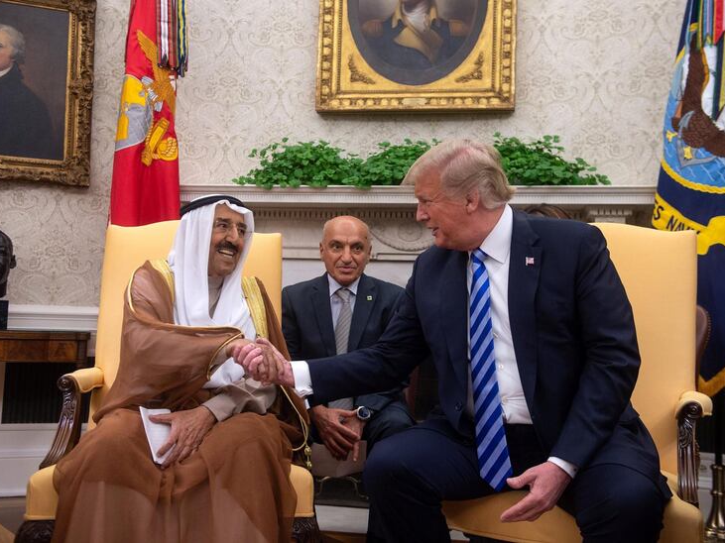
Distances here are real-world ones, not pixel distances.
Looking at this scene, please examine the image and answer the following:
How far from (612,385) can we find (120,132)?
3.64 meters

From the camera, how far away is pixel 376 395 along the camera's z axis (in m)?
3.37

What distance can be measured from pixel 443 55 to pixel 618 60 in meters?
1.19

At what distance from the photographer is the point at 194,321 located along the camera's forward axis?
2.67 m

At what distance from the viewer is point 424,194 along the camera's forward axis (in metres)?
2.28

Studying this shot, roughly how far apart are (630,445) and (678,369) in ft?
2.13

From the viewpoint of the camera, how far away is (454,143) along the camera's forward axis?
227cm

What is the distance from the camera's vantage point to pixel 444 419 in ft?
7.85

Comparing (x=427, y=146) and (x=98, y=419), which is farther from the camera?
(x=427, y=146)

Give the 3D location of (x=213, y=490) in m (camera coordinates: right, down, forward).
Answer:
(-0.45, 0.66, 2.14)

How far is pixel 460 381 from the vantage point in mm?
2232

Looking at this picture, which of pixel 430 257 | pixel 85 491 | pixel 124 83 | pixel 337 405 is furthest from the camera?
pixel 124 83

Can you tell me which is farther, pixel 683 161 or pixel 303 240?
pixel 303 240

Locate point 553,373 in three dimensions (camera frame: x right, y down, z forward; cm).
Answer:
(57, 30, 212)

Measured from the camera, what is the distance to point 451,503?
7.12 feet

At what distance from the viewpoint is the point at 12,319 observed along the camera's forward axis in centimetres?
486

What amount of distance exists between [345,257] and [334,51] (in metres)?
2.04

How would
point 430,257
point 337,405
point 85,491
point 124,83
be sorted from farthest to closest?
point 124,83 → point 337,405 → point 430,257 → point 85,491

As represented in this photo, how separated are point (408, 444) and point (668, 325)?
1.10m

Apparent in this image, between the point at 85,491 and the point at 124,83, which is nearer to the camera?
the point at 85,491

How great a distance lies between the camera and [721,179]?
3856mm

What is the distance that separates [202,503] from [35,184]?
3626mm

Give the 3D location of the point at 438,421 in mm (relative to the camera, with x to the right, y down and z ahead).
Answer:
(254, 500, 2375)
